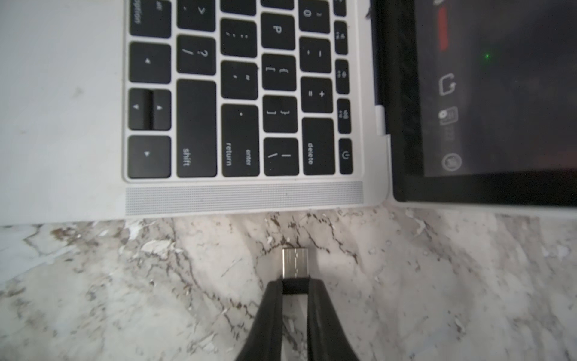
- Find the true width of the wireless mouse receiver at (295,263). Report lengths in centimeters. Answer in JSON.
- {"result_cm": 1.3}
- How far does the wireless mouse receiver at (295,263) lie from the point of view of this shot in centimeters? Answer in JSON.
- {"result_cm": 9.9}
